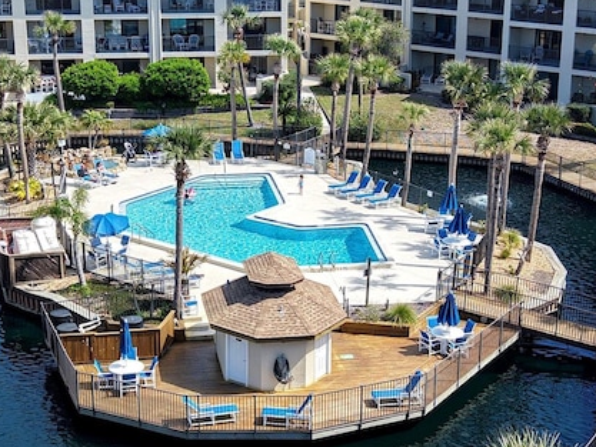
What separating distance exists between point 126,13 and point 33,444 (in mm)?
48035

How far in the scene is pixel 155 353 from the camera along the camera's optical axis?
3979cm

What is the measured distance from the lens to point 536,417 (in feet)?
126

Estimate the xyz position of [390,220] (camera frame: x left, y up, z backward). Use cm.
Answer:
(-419, 13, -5330)

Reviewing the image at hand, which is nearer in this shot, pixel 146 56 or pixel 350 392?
pixel 350 392

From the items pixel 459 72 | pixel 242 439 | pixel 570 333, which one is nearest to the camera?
pixel 242 439

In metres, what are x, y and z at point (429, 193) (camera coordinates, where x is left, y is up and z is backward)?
(-6.13, 1.40, -55.05)

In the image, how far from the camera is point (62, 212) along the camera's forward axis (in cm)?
4550

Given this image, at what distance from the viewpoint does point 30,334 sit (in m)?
44.1

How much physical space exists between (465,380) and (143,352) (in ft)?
35.4

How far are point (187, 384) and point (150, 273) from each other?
8.89m

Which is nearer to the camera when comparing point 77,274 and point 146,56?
point 77,274

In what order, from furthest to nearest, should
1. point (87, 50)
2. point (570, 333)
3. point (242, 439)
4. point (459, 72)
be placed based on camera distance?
point (87, 50), point (459, 72), point (570, 333), point (242, 439)

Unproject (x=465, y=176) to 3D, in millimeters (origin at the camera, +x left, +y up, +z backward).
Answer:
(-9205, 2597, -65034)

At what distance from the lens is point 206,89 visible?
243 ft

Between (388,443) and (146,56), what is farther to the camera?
(146,56)

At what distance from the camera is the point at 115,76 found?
241ft

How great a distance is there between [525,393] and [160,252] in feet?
55.9

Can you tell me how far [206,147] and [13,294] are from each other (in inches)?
417

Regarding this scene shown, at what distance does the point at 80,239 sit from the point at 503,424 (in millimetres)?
20151

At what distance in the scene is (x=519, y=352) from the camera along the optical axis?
42.5 m

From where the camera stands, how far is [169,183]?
195 ft

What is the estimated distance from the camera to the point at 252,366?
3719 centimetres
